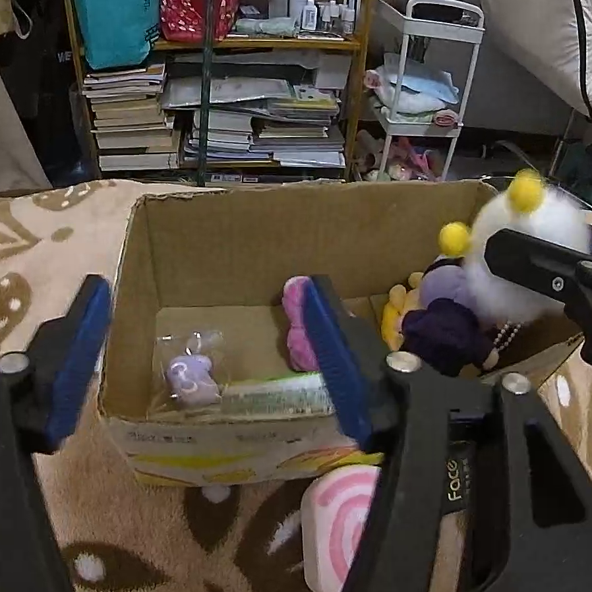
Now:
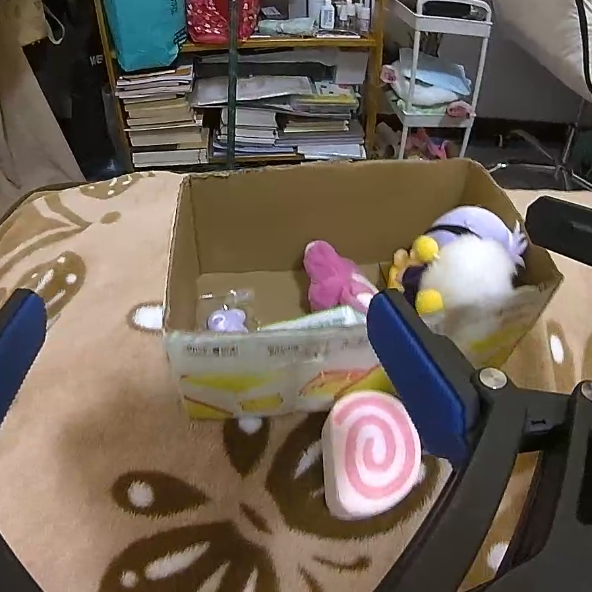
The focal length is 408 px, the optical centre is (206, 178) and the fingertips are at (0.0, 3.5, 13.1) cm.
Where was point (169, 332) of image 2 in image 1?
[105, 415]
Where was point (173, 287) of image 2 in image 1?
[118, 335]
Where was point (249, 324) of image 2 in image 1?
[216, 376]
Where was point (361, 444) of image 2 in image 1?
[350, 529]
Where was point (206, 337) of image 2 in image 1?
[154, 425]
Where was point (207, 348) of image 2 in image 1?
[156, 436]
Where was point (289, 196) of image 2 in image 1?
[264, 220]
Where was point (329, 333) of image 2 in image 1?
[314, 421]
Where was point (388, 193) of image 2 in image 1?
[385, 220]
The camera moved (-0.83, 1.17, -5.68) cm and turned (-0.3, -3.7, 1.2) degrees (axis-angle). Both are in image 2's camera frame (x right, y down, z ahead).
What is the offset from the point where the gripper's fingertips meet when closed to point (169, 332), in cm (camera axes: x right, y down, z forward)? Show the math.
Same point in image 1: (105, 415)
Lens distortion: too large to triangulate
Estimated depth ≈ 18.4 cm
Right of the camera ≈ -1.8 cm
Down from the camera ≈ 7.3 cm
Offset = (right, down, depth) − fingertips = (-1.8, 7.3, 18.4) − (0.0, 3.5, 13.1) = (-1.8, 3.8, 5.3) cm
Would closing now pinch that exact spot? no
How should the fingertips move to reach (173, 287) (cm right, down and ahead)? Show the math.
Same point in image 1: (118, 335)
Lens distortion: too large to triangulate
Estimated depth ≈ 21.7 cm
Right of the camera = (x − centre x) × depth / focal length = (173 − 206) × 21.7 / 408 = -1.8 cm
Down from the camera = (y − centre y) × depth / focal length = (287 − 178) × 21.7 / 408 = 5.8 cm
Offset = (right, down, depth) − fingertips = (-1.8, 5.8, 21.7) − (0.0, 3.5, 13.1) = (-1.8, 2.3, 8.6) cm
Would closing now pinch that exact spot? no
